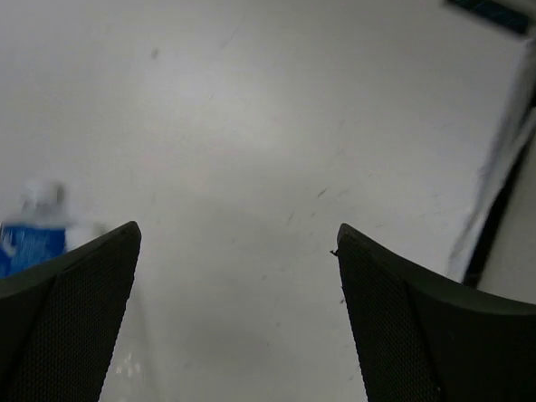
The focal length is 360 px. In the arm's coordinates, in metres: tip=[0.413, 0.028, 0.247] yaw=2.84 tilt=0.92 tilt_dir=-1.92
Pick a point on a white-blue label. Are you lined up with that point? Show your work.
White-blue label: at (23, 247)
Going straight down, the gripper lands at: (232, 213)
Gap right in the image ≈ -0.189 m
Gap up in the image ≈ -0.032 m
Image right, in the arm's axes = (cos(yaw), sin(yaw)) = (cos(2.84), sin(2.84)) = (-0.955, 0.297)
Image up, in the arm's axes = (-sin(yaw), cos(yaw)) = (-0.297, -0.955)
Move = gap right * image right + gap up * image up = -0.189 * (-0.955, 0.297) + (-0.032) * (-0.297, -0.955) = (0.190, -0.026) m
Target = tip + move = (0.413, 0.028) + (0.190, -0.026) = (0.603, 0.002) m
Distance to move = sqrt(0.190^2 + (-0.026)^2) = 0.192 m
Lined up (within 0.02 m)? 0.192 >= 0.02, so no
